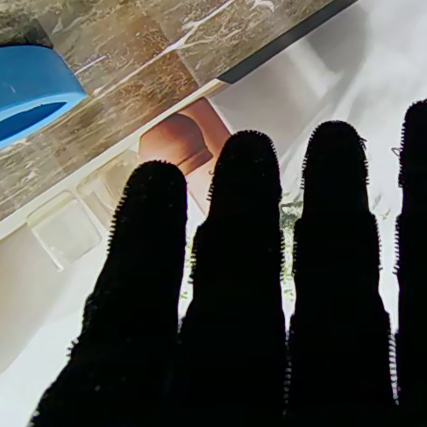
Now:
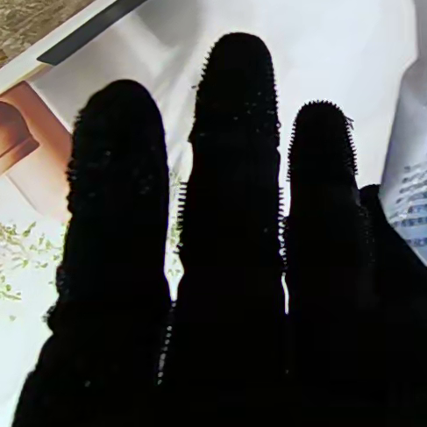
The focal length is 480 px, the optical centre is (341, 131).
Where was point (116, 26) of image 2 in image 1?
[288, 51]
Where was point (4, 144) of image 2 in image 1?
[182, 154]
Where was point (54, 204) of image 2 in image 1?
hidden
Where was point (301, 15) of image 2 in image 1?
out of view
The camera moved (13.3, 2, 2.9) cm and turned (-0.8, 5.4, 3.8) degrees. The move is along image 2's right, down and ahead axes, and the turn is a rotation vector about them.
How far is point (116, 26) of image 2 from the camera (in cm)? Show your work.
Match in image 1: (288, 51)
Lens distortion: small
Corrected for the turn = (288, 51) rotated by (0.8, -5.4, -3.8) degrees = (236, 48)
Disparity in x = 236 - 116 = 120 px
Pixels from centre = 236 - 341 = -105 px
Depth = (focal length * move right - pixels from centre * move ahead) / disparity = (480 * 13.3 - (-105) * 2.9) / 120 = (6384 - (-304.5)) / 120 = 6688.5 / 120 = 55.7 cm
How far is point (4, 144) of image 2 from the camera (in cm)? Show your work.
Match in image 1: (182, 154)
Lens distortion: small
Corrected for the turn = (182, 154) rotated by (0.8, -5.4, -3.8) degrees = (132, 160)
Disparity in x = 132 - 4 = 128 px
Pixels from centre = 132 - 341 = -209 px
Depth = (focal length * move right - pixels from centre * move ahead) / disparity = (480 * 13.3 - (-209) * 2.9) / 128 = (6384 - (-606.1)) / 128 = 6990.1 / 128 = 54.6 cm
